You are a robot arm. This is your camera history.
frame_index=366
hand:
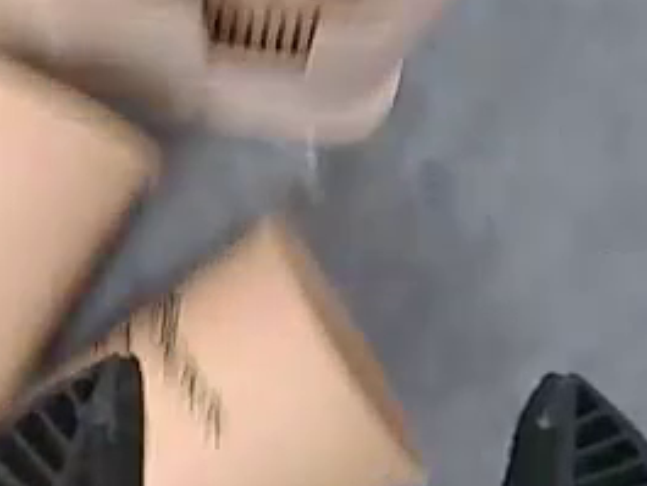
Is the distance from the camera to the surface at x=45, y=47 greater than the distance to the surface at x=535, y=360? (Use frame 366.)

No

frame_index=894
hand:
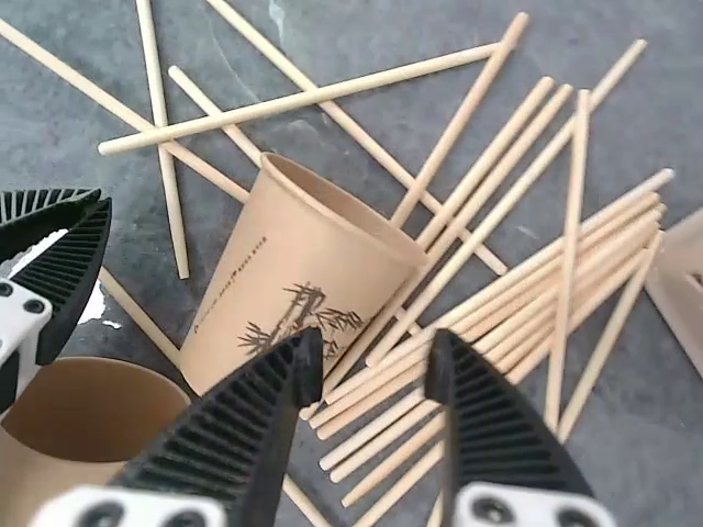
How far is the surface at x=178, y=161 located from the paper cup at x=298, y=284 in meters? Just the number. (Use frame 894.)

0.110

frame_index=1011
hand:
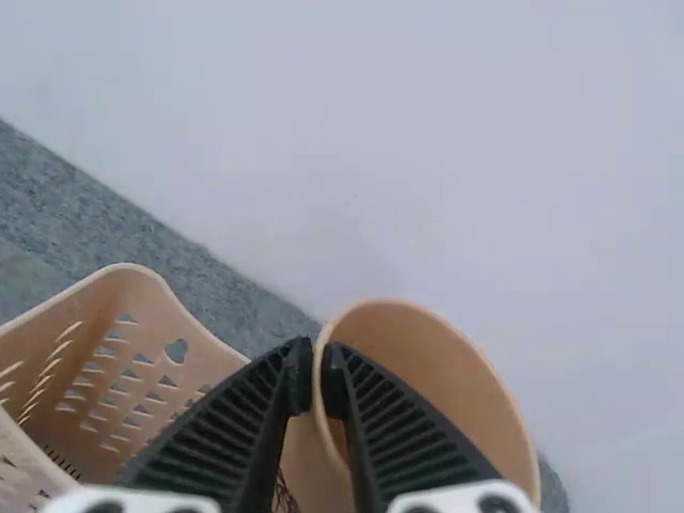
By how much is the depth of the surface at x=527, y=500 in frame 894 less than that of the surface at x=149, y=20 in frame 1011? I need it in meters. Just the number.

0.262

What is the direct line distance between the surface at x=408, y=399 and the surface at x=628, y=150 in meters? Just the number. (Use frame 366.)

0.094

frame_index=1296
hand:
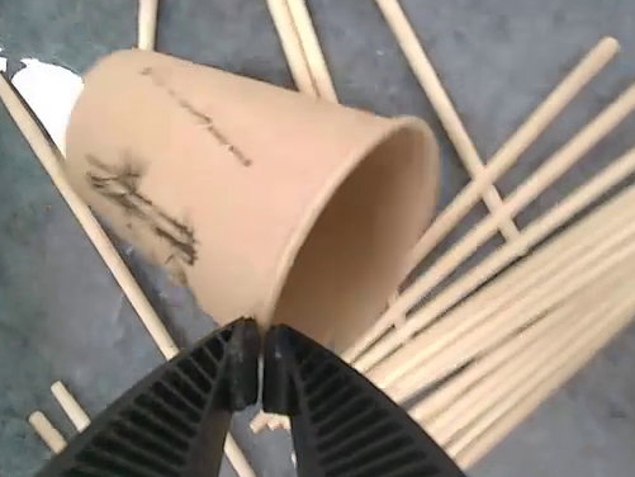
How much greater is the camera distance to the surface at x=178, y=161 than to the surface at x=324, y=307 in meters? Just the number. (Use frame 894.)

0.066

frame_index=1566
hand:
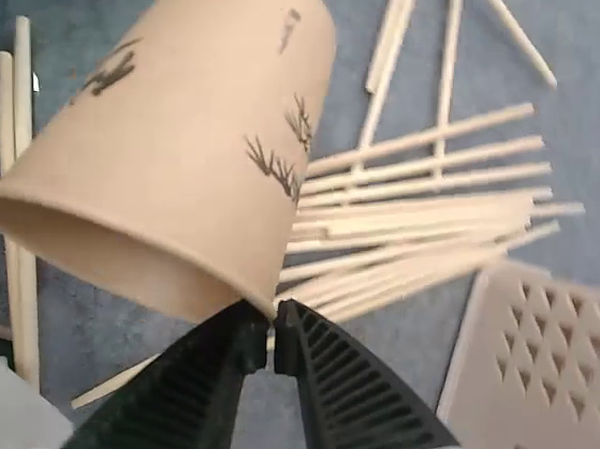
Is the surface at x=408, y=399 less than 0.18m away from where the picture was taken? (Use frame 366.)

No

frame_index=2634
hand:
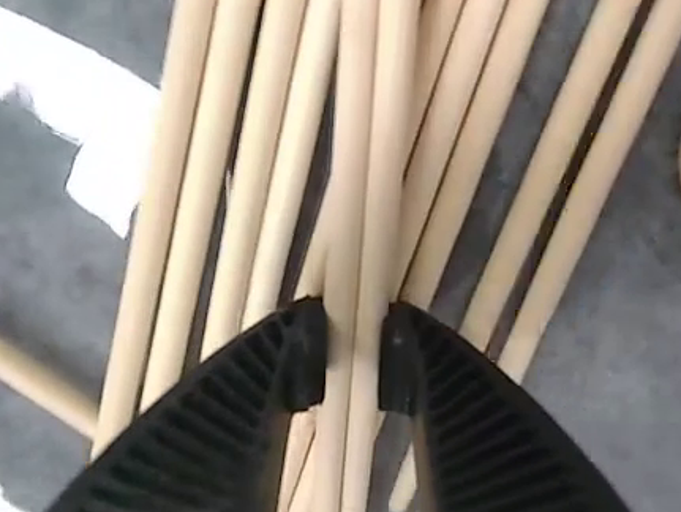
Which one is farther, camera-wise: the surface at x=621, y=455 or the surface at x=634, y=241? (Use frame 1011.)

surface at x=621, y=455

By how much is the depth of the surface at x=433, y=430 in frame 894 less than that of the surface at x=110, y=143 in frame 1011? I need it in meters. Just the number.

0.167

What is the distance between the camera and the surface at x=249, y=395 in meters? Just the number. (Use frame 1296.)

0.119

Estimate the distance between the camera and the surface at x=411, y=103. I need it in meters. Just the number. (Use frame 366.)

0.317

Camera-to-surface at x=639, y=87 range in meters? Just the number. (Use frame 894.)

0.238

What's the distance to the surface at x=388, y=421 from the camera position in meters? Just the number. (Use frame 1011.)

0.094

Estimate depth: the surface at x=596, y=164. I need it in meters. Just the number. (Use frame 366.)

0.318

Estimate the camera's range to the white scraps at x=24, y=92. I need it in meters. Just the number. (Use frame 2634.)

0.119

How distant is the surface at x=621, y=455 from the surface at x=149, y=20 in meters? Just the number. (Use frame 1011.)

0.661

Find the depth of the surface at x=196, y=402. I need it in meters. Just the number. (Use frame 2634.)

0.102

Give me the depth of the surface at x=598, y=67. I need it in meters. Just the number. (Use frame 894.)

0.237

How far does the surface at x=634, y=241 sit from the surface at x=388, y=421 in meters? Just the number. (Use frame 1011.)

0.386

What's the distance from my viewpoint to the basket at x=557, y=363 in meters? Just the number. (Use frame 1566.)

0.238

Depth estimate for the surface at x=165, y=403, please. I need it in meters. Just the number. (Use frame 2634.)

0.101

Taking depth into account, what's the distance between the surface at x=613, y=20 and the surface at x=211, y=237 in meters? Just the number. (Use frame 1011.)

0.353

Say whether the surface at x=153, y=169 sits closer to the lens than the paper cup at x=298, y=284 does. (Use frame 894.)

No

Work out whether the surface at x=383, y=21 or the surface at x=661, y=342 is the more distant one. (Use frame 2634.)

surface at x=661, y=342

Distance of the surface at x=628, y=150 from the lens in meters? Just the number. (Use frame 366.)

0.319

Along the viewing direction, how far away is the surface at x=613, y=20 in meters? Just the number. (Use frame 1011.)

0.316

